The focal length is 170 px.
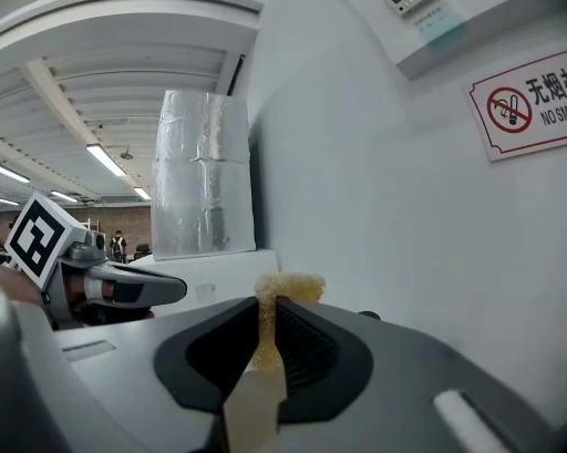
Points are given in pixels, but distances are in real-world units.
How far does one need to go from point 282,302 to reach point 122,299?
0.484 ft

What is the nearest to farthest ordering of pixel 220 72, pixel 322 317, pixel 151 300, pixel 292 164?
pixel 322 317 < pixel 151 300 < pixel 292 164 < pixel 220 72

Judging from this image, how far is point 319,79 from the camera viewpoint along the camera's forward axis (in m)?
0.35

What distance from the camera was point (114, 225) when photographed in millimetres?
3126

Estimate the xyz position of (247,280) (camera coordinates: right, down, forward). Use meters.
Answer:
(-0.115, 0.178, 0.521)

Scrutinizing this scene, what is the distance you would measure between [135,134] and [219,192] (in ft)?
8.37

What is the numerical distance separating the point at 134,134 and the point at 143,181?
1.96m

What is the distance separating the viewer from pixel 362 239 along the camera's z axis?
31.5 cm

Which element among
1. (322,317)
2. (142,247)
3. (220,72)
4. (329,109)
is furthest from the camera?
(142,247)

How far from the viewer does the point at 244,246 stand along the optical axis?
0.59 metres

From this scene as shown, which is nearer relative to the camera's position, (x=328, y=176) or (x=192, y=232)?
(x=328, y=176)

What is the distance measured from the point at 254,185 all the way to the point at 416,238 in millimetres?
675

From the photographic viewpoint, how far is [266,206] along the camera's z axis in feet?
2.16

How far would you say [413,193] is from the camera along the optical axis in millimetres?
228

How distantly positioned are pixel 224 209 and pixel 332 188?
375 millimetres

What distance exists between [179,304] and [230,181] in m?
0.44

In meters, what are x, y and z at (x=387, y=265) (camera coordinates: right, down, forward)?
(0.184, 0.071, 0.273)

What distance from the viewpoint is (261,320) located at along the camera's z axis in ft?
0.35

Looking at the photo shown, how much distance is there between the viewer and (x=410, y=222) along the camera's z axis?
237 millimetres

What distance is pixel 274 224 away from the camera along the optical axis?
610mm

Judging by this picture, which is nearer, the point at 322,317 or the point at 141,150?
the point at 322,317

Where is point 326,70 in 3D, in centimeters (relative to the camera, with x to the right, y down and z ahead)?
(12.2, -40.6, 32.9)
